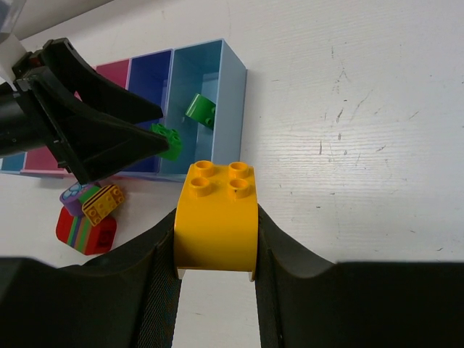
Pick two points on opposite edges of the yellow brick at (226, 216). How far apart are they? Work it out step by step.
True span ≈ 3.1 cm
Opposite edges: (176, 214), (257, 218)
Span in pixels = √((257 - 176)² + (218 - 214)²) = 81 px
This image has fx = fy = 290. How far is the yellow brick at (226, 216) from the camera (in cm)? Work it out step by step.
Depth = focal length × true span / span in pixels = 290 × 3.1 / 81 = 11.1 cm
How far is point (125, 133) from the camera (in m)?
0.253
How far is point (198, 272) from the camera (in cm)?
38.4
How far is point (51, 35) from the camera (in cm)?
63.6
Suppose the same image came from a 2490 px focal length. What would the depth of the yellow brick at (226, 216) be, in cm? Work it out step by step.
Depth = focal length × true span / span in pixels = 2490 × 3.1 / 81 = 95.3 cm
